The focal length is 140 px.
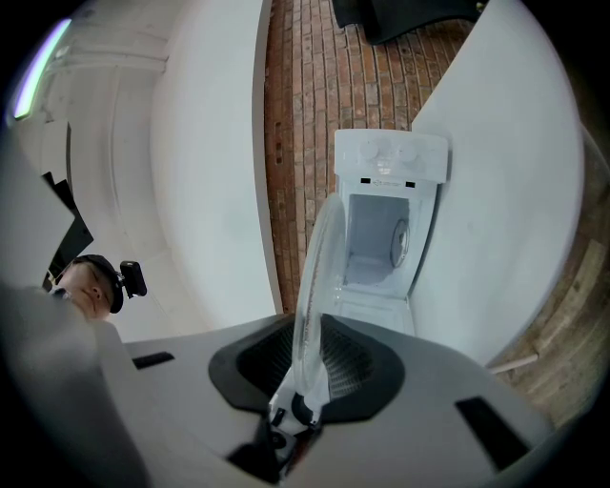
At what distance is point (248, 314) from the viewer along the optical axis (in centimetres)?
117.2

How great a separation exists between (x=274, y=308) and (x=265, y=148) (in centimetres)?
103.0

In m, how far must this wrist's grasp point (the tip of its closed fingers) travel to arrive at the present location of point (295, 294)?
0.976

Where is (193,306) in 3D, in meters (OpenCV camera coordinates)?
(-1.796, 1.003, 1.855)

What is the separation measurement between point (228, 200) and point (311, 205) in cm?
47.9

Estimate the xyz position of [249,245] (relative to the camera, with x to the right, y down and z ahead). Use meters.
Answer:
(-0.342, 0.011, 0.825)

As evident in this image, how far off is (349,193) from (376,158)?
10.2cm

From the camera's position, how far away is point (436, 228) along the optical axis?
29.8 centimetres

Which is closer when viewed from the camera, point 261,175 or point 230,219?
point 261,175

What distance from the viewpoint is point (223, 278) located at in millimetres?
1096

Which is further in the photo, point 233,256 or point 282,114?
point 233,256

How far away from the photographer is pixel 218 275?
3.633 feet

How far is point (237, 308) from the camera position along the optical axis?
1206 millimetres

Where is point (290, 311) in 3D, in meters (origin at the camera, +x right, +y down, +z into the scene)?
(-0.139, 0.565, 1.140)

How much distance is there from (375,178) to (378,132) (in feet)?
0.316

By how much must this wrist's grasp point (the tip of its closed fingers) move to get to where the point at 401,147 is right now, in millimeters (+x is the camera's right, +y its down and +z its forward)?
(195, -245, 120)

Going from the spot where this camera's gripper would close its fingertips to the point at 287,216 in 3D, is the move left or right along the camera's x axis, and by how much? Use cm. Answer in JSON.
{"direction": "left", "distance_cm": 10.2}

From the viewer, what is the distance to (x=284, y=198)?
0.764 m

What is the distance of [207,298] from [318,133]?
1889 mm

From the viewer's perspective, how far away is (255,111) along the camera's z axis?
0.532 metres

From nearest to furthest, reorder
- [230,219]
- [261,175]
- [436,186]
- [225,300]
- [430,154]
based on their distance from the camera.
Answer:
[430,154]
[436,186]
[261,175]
[230,219]
[225,300]

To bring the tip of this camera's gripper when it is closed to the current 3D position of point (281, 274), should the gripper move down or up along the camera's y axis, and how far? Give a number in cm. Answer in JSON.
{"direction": "down", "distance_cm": 16.9}

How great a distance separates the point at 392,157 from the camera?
240 mm

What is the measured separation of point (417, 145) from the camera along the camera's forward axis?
21.4 cm

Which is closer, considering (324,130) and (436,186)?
(436,186)

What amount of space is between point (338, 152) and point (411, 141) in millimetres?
153

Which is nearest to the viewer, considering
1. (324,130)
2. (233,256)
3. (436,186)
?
(436,186)
